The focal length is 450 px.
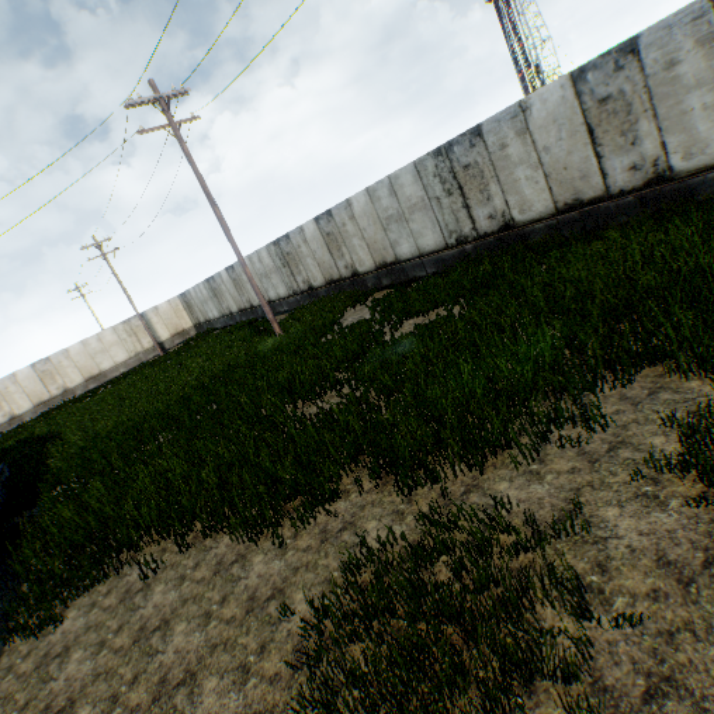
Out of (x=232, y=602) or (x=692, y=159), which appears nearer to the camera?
(x=232, y=602)

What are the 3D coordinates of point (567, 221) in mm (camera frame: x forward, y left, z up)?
(11645, -5257, 3442)

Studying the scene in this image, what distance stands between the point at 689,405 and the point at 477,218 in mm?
9954

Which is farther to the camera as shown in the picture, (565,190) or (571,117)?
(565,190)

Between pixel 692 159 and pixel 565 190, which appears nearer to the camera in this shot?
pixel 692 159

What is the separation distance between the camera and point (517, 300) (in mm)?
9027

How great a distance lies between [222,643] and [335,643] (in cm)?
126

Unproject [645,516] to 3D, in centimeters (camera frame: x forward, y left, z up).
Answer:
(364, -219, -121)

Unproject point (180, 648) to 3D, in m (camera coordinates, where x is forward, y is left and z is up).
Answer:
(4.35, 1.73, -2.83)

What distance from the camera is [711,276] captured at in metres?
6.38

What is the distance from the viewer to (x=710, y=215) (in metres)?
8.34

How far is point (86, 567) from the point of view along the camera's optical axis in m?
6.50

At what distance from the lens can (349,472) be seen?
6081 millimetres

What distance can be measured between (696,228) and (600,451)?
576 cm

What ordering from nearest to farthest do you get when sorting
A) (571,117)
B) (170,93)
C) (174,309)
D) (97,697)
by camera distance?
(97,697) < (571,117) < (170,93) < (174,309)

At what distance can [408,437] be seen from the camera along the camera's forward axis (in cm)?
551

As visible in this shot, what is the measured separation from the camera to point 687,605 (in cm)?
295

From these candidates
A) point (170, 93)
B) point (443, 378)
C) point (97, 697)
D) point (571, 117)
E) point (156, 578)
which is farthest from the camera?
point (170, 93)

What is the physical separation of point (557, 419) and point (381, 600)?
2558mm

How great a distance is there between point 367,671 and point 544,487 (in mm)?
2288

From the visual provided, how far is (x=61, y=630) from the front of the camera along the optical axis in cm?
548

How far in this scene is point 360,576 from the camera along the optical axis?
4260 millimetres

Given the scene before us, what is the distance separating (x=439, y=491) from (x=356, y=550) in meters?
1.08
